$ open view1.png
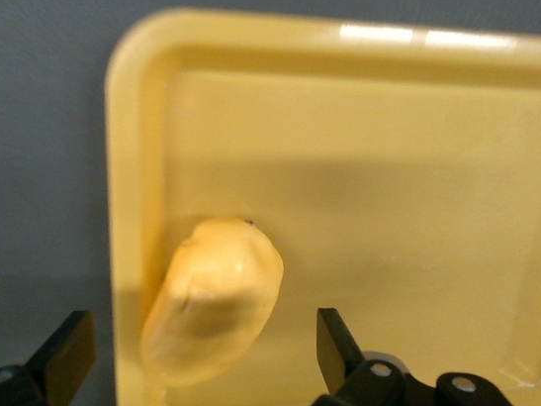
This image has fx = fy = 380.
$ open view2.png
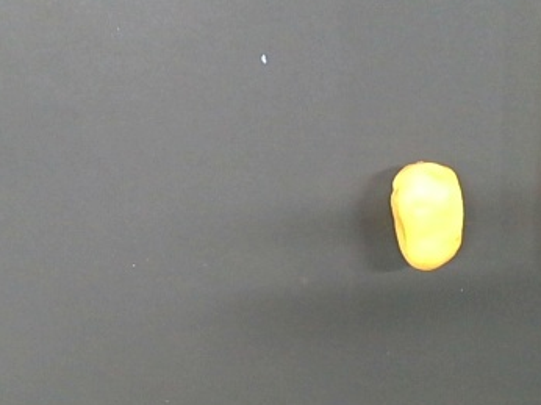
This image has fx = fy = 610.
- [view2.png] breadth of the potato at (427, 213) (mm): 57
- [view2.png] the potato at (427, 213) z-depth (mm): 487
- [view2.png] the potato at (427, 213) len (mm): 90
